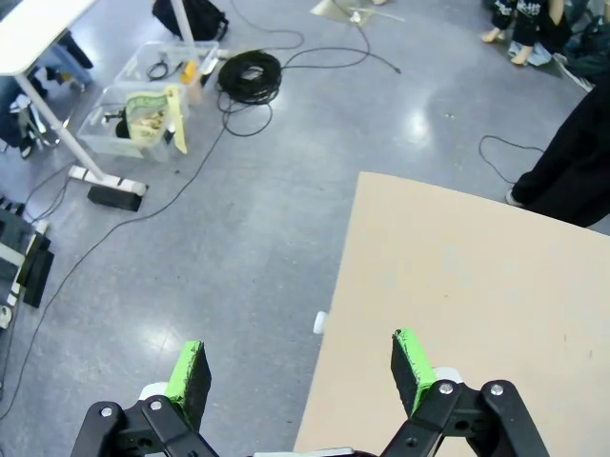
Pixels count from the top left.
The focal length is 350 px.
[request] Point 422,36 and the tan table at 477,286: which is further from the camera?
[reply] point 422,36
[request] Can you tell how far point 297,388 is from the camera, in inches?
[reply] 49.3
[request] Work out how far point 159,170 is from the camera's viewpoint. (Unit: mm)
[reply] 1690
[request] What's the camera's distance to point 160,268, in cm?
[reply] 147.7
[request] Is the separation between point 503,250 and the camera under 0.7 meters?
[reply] Yes.
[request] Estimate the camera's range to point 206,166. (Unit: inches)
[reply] 66.1
